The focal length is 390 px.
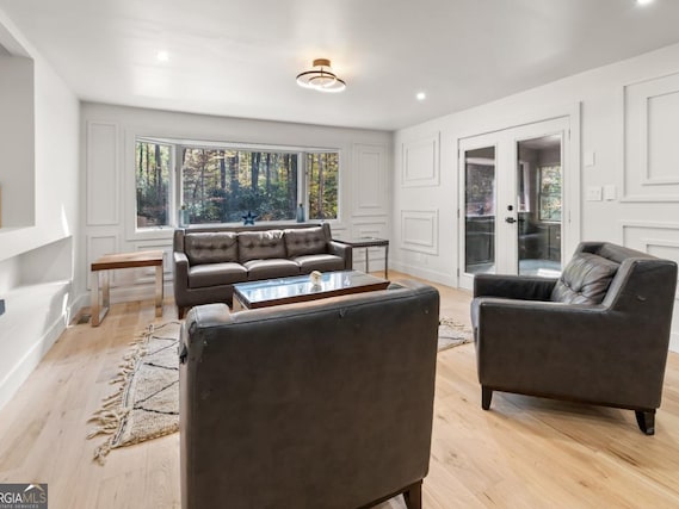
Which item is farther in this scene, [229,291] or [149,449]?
[229,291]

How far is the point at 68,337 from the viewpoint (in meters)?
3.35

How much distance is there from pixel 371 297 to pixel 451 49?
254 cm

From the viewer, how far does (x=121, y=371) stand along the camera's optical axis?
2670mm

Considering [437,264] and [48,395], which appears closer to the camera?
[48,395]

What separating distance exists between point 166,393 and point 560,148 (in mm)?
3909

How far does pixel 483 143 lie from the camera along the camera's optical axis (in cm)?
456

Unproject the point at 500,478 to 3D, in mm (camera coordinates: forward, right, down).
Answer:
(1589, 664, 922)

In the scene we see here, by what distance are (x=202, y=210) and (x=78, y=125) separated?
1.58 m

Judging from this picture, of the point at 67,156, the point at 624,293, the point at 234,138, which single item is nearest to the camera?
the point at 624,293

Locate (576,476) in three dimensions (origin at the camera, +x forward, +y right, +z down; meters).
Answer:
(1.58, 0.98, 0.92)

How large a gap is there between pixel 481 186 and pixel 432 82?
1.51 meters

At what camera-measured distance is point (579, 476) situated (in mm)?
1583

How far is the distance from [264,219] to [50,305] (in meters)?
2.89

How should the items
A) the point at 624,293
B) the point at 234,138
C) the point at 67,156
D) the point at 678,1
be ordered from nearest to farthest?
the point at 624,293 → the point at 678,1 → the point at 67,156 → the point at 234,138

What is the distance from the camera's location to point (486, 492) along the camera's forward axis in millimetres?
1512

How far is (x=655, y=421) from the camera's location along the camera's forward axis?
77.5 inches

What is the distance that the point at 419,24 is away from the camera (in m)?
2.52

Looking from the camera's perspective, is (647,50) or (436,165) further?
(436,165)

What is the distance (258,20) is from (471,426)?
106 inches

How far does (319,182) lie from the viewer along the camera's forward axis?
19.5 ft

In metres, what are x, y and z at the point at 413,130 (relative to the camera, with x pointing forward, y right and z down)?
(5.71, 1.09, -1.82)

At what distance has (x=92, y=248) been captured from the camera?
449cm
